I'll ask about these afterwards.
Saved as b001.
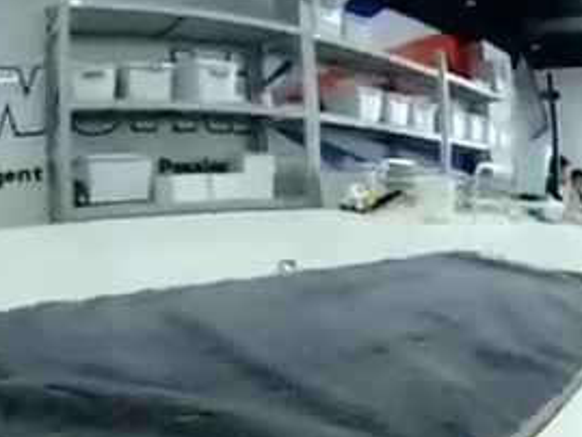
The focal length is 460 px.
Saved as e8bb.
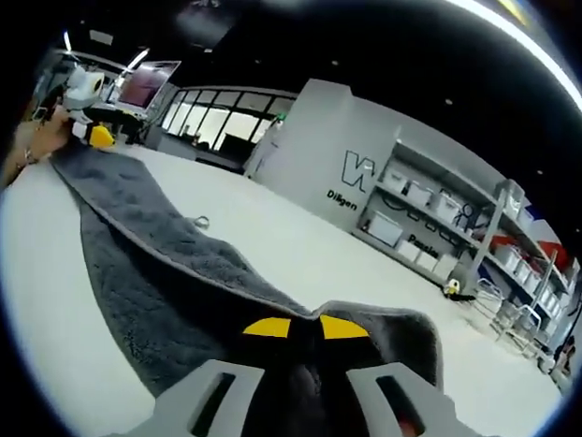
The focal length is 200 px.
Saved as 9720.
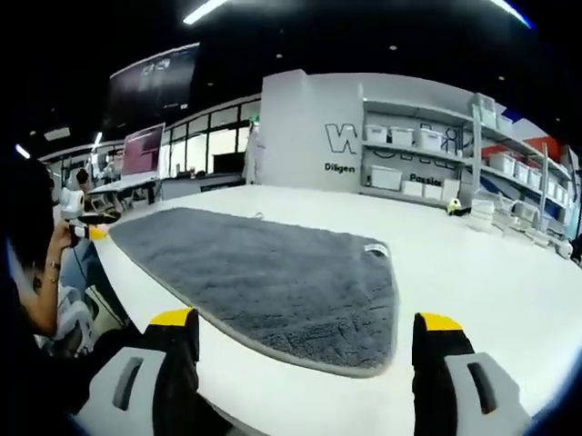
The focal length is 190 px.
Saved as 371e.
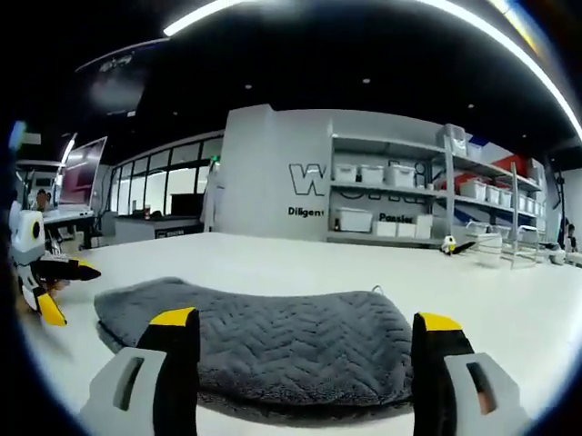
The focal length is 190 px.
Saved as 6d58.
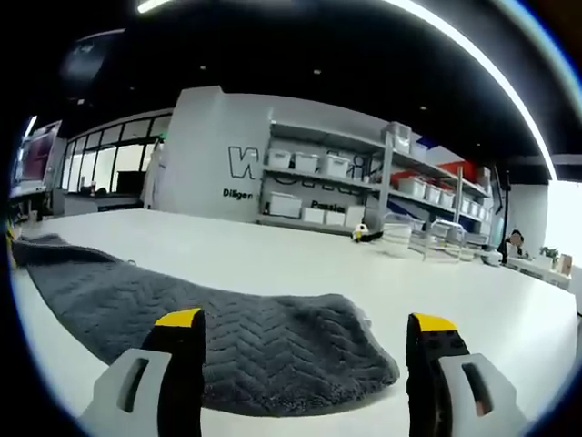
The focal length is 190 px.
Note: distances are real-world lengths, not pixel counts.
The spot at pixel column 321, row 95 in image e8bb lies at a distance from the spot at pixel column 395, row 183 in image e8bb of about 1.83 meters.
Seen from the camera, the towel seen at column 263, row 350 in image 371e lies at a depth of 0.15 meters.
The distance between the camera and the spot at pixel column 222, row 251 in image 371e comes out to 0.62 meters.
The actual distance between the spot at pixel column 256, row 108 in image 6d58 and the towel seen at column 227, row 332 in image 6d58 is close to 3.06 meters.
